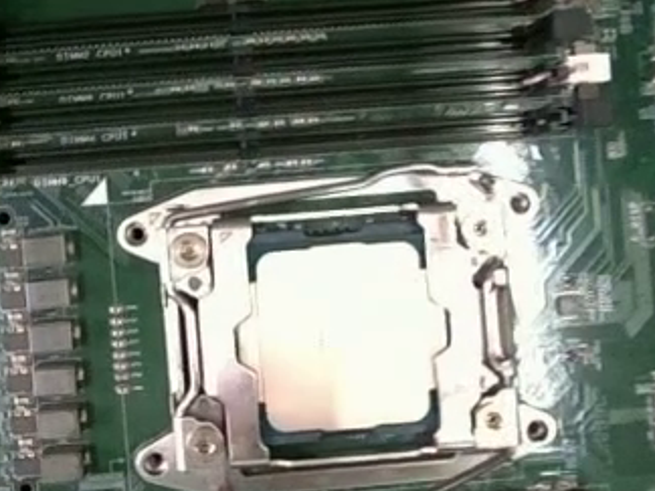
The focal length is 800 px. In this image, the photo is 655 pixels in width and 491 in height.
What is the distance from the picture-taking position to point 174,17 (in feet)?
0.61

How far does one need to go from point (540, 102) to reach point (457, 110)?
19mm

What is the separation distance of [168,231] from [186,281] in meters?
0.01

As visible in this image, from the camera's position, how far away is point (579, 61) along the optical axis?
187mm

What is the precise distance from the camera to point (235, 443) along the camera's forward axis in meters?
0.19

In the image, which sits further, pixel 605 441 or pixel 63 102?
pixel 605 441

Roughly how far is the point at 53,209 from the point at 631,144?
14.4 cm

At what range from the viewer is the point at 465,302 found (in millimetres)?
195

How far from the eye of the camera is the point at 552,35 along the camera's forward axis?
0.617 ft

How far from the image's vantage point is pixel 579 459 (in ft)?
0.68

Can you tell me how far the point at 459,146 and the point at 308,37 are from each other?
4.6 centimetres

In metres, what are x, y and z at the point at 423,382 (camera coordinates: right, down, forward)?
(0.022, 0.032, 0.193)

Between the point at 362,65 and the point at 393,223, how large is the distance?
0.04 metres

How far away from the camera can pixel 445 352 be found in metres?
0.19

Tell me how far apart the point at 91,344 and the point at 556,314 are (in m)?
0.11

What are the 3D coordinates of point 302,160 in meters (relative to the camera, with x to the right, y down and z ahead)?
(-0.006, -0.021, 0.194)

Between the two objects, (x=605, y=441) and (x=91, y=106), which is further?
(x=605, y=441)

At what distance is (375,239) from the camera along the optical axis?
0.19m

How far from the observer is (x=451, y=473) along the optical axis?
200mm

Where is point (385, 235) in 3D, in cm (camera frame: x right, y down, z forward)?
(1.3, -0.2, 19.2)
